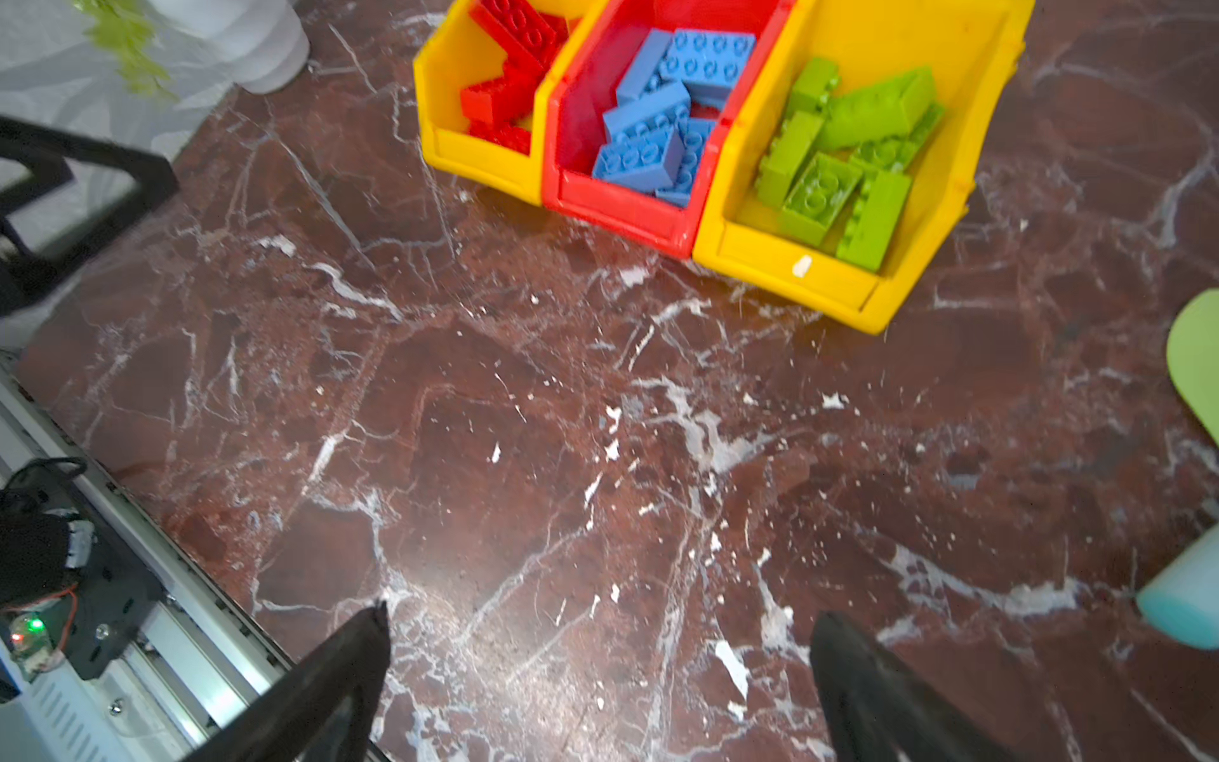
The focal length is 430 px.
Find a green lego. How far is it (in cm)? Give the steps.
Position in the image: (827, 181)
Edges: (795, 184), (840, 211)
Size in pixels = √((840 − 795)² + (211 − 184)²) = 52 px
True size ≈ 3.4 cm
Distance = focal length × true size / size in pixels = 430 × 3.4 / 52 = 28.1 cm
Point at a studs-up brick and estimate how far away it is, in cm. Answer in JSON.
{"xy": [640, 162], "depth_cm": 30.9}
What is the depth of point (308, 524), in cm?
31.9
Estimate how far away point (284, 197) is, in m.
0.43
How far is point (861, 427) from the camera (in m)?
0.26
